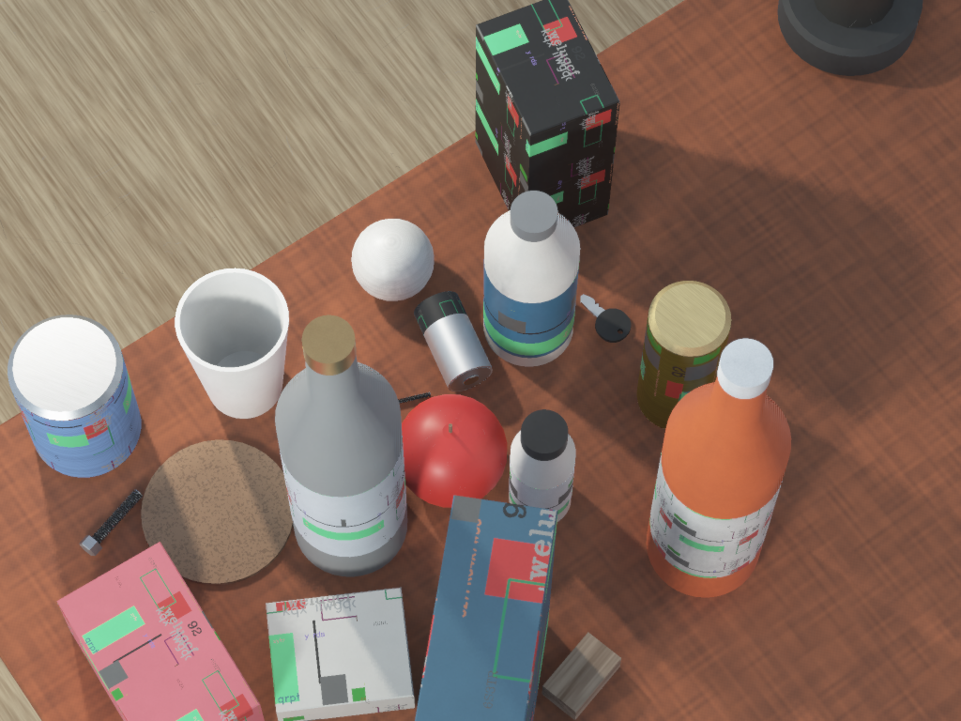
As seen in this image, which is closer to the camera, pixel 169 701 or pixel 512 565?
pixel 512 565

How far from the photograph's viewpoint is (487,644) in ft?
4.894

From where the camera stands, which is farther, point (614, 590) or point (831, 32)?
point (831, 32)

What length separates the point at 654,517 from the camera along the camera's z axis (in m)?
1.678

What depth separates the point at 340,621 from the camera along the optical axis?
1.694 meters

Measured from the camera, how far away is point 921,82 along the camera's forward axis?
1888 mm

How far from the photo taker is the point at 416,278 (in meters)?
1.780

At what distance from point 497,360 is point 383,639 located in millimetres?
224

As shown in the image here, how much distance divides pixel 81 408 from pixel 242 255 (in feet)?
3.221

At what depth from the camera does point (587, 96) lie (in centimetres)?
169.6

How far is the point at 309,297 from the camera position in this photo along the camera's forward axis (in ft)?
5.965

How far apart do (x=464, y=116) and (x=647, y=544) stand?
40.90 inches

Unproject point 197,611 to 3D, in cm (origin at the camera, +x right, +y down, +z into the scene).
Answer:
(-17.9, 15.9, 165.9)

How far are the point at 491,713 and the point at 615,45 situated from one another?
1.998ft

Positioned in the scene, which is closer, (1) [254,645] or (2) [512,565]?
(2) [512,565]

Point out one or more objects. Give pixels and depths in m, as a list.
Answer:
- coaster (218,512): 1.750 m
- cup (236,336): 1.779 m

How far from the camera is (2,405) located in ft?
8.436

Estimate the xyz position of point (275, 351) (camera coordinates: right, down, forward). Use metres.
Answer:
(-0.132, -0.006, 1.686)
